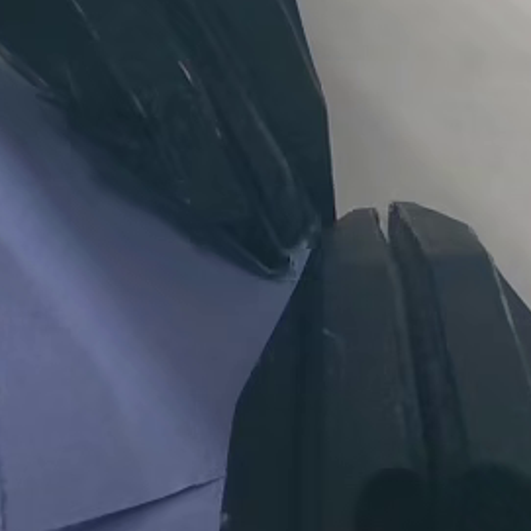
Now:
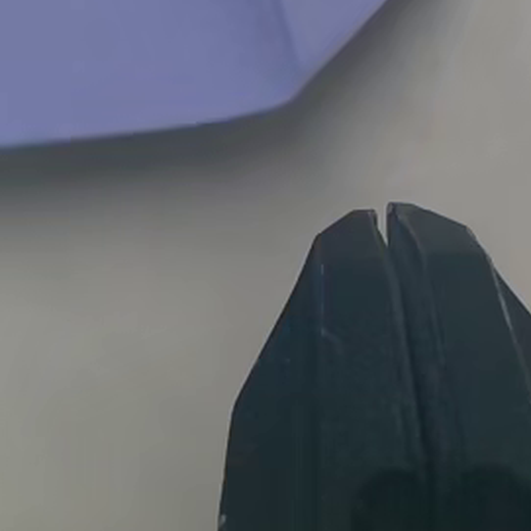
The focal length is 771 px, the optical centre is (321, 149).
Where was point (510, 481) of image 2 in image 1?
on the gripper
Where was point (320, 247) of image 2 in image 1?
moved
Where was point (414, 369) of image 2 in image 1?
on the gripper
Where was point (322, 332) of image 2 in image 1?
on the gripper
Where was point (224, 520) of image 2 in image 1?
on the gripper
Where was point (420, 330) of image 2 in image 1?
on the gripper
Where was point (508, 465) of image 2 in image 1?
on the gripper
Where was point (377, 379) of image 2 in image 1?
on the gripper
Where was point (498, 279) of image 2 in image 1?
on the gripper
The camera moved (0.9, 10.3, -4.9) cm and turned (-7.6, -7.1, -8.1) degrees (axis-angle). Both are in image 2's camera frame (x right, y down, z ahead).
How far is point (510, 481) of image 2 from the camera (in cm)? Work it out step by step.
Match in image 1: it moves with the camera, so can't triangulate
Depth: about 5.6 cm
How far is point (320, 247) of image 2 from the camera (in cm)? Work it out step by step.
Match in image 1: it moved, so can't triangulate
Depth: about 8.2 cm
